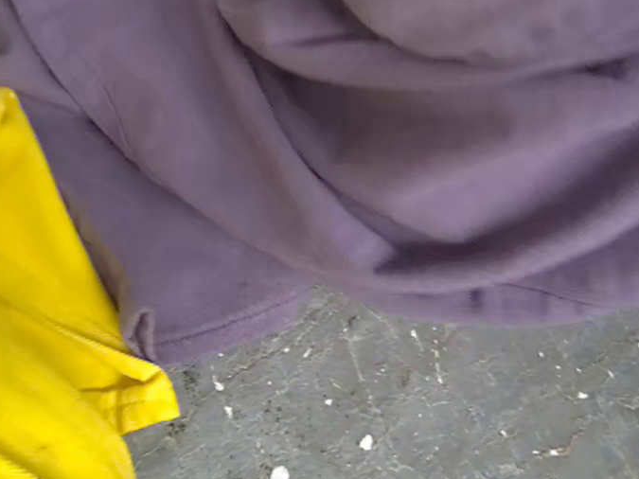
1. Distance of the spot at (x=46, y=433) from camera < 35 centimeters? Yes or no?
yes
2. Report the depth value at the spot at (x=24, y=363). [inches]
10.0 inches
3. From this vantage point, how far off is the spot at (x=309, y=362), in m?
0.355 meters
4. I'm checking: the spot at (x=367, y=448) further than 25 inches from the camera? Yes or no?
no
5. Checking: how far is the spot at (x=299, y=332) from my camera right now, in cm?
35.8 centimeters
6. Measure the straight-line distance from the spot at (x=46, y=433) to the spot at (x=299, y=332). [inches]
5.9 inches
